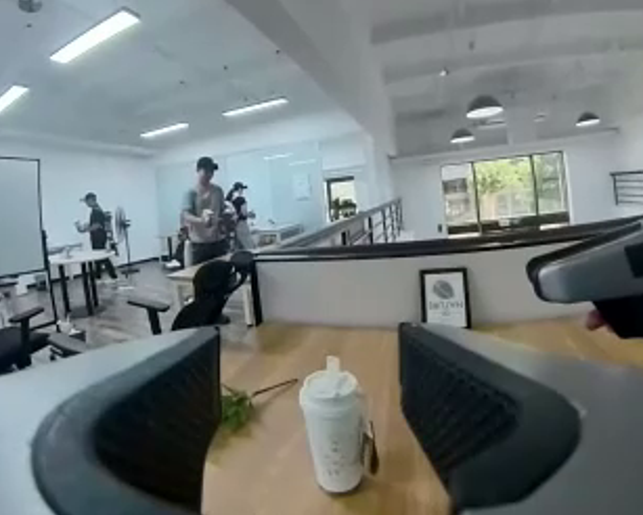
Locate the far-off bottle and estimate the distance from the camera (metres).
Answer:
[331, 426], 0.430 metres

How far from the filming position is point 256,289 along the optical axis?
1.28 m

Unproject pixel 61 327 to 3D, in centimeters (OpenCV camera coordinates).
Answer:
(-223.7, 72.5, 234.7)

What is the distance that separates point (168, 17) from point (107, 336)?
388.7cm

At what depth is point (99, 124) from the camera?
5082 millimetres

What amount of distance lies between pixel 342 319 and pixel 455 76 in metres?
6.32

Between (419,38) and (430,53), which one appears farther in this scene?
(430,53)

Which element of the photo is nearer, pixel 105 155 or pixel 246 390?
pixel 246 390

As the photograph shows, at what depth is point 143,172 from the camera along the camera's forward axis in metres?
6.07

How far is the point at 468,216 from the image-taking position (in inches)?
228.98

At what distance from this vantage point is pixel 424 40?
410.8 centimetres

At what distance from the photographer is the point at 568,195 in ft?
17.65

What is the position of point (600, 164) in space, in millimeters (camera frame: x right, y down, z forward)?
(5811, -1611, 5126)

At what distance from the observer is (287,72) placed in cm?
505.4

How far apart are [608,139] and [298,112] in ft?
21.83

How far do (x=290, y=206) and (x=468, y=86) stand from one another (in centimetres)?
451.2

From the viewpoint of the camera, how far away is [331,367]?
1.534 ft

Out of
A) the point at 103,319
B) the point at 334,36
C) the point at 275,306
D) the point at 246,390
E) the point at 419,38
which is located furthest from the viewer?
the point at 419,38
